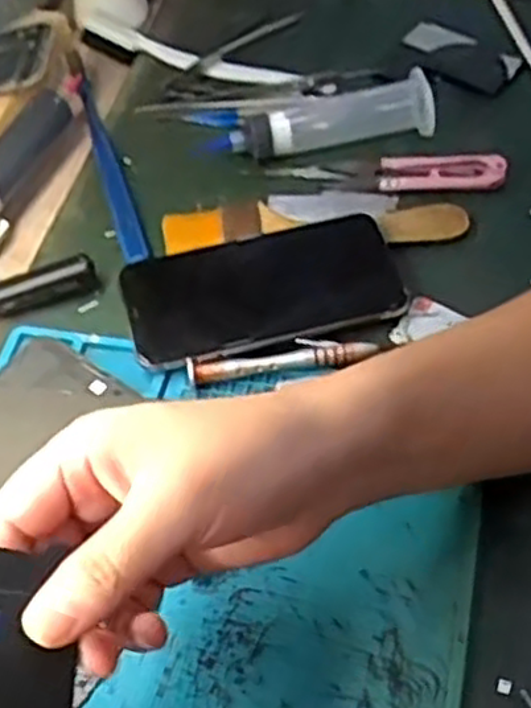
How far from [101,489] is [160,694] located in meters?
0.105

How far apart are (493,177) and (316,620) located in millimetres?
276

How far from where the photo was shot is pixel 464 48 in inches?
22.85

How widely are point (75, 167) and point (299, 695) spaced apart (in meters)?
0.351

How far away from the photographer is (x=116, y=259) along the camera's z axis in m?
0.490

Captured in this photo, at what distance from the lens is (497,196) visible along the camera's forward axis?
0.499 meters

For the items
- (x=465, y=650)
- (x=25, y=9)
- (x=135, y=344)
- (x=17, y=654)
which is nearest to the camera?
(x=17, y=654)

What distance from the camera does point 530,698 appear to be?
12.61 inches

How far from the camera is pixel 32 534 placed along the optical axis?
0.911ft

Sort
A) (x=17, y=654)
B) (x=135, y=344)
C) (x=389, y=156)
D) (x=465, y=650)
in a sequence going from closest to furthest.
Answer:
(x=17, y=654), (x=465, y=650), (x=135, y=344), (x=389, y=156)

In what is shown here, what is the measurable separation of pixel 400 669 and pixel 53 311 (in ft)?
0.862

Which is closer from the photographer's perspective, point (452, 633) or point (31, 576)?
point (31, 576)

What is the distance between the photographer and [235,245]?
473 millimetres

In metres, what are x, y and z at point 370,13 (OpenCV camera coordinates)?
(0.069, -0.218, 0.612)

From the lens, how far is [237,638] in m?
0.344

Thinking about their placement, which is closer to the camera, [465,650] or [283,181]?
[465,650]

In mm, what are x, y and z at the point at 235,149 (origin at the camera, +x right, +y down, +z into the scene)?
(-17, -115, 527)

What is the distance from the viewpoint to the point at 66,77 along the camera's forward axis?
570 mm

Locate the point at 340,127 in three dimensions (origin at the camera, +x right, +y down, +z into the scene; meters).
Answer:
(0.044, -0.129, 0.535)

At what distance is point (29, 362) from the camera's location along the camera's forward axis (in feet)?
1.404

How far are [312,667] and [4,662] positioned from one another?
0.134m

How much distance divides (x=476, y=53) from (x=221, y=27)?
18.1cm
